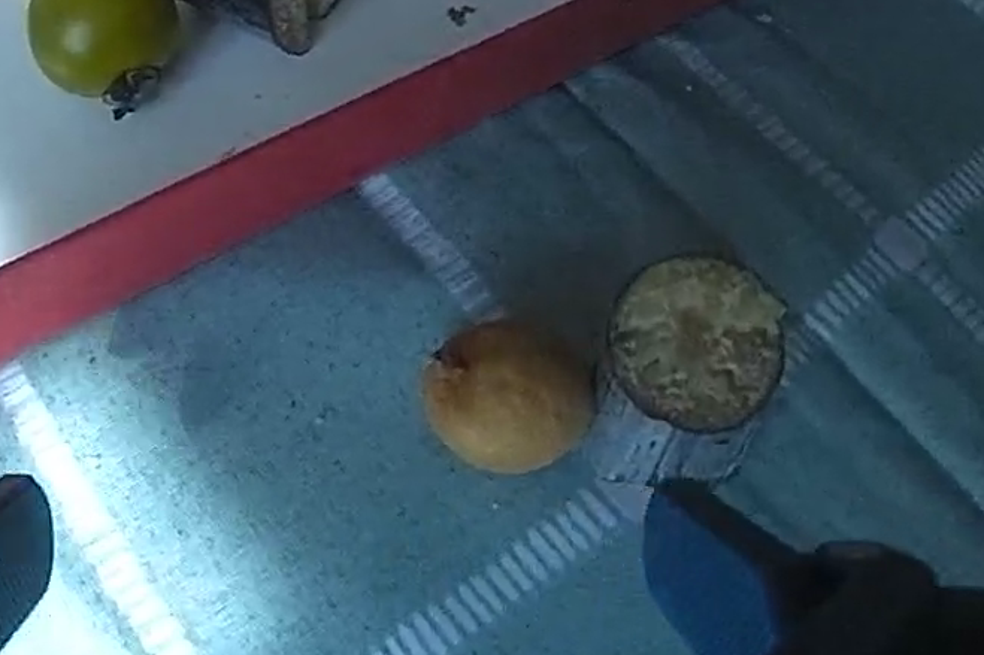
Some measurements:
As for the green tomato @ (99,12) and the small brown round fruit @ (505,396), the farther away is the green tomato.
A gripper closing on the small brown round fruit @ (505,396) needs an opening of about 3.0 cm.
